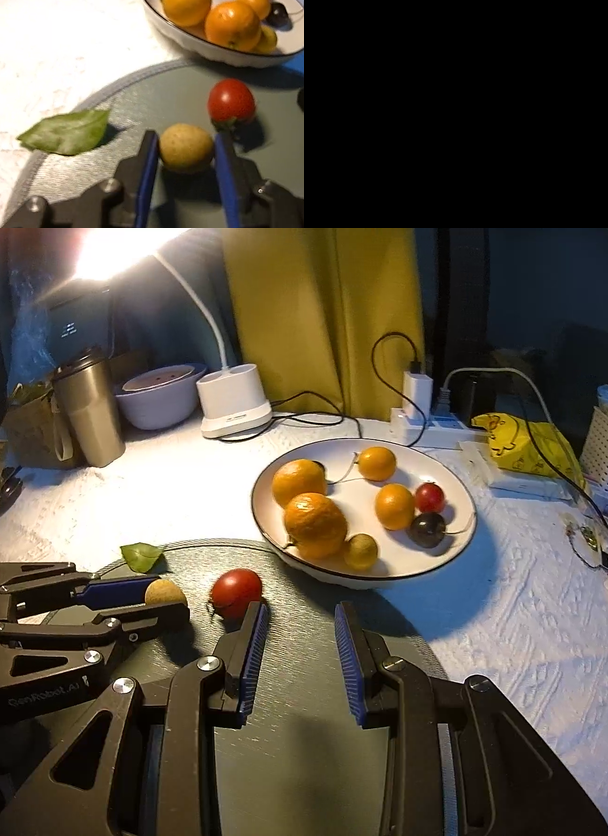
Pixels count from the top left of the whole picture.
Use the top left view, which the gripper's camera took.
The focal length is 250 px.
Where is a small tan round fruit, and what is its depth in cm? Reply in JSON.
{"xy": [186, 148], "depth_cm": 10.8}
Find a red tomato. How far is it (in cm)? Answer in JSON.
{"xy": [230, 101], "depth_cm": 14.2}
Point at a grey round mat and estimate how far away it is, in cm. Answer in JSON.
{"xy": [289, 173], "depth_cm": 14.4}
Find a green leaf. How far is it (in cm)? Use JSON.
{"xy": [67, 132], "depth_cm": 13.0}
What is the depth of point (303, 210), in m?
0.068
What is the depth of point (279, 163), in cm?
14.8
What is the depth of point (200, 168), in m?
0.113
